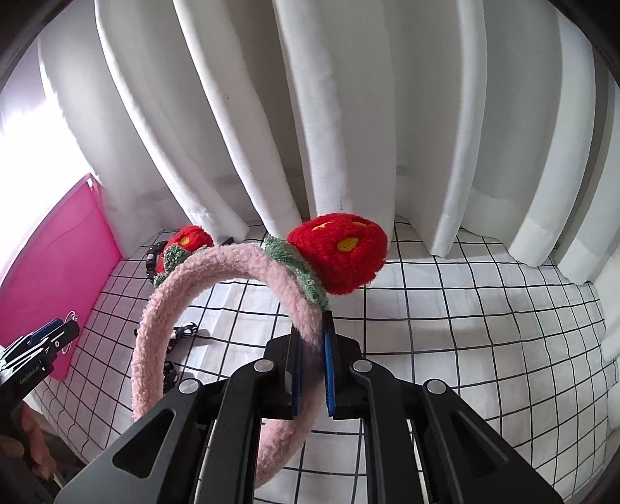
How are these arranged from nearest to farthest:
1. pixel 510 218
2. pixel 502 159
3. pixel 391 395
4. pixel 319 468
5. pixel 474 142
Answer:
1. pixel 391 395
2. pixel 319 468
3. pixel 474 142
4. pixel 502 159
5. pixel 510 218

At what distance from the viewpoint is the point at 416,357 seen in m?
0.191

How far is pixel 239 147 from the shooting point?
190 millimetres

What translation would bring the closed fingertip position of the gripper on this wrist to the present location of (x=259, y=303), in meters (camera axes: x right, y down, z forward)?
(-0.057, 0.007, 0.125)

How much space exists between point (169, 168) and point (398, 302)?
0.962 ft

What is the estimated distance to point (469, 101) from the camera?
13.0cm

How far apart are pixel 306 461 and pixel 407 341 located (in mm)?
140

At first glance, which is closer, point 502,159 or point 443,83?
point 443,83

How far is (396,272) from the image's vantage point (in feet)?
0.849

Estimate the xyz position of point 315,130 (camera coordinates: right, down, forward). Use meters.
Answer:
(0.004, -0.110, 0.174)

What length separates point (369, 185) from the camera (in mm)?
206

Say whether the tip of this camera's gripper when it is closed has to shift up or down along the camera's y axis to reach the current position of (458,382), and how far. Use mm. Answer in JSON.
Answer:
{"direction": "down", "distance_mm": 70}

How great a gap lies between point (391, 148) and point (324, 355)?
17.4cm

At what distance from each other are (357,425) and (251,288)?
0.184 m

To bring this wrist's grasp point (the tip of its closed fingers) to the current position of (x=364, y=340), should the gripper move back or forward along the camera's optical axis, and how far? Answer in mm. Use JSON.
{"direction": "forward", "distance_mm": 82}

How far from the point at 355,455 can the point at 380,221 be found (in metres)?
0.220

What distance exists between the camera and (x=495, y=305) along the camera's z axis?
20.5 centimetres

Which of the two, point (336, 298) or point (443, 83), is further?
point (336, 298)

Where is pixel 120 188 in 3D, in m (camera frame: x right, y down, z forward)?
(-0.305, -0.121, 0.277)

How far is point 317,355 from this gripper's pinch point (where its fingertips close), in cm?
3.2

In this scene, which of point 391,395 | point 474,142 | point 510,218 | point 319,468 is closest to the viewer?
point 391,395

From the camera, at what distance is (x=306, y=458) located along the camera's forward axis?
0.144m

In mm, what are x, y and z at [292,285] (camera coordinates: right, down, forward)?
(-8, 10, 108)

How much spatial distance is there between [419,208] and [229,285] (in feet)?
0.830

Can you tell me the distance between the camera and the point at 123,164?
269 mm

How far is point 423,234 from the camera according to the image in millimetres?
276
